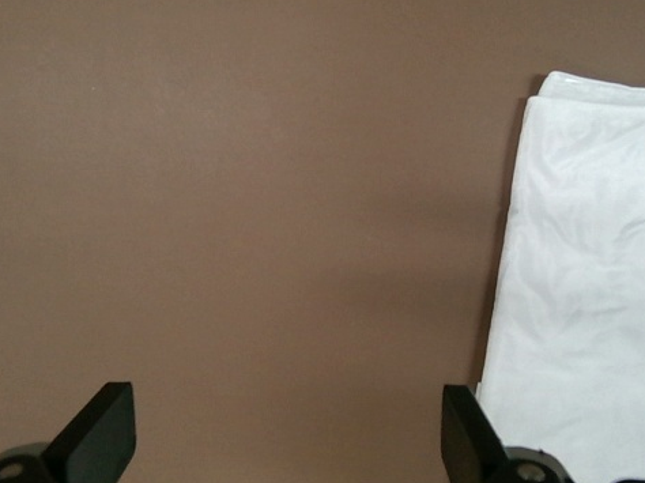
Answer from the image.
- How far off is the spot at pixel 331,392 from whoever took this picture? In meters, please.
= 0.579
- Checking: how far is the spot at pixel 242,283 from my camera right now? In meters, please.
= 0.562
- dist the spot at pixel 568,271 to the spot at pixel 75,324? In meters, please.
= 0.526
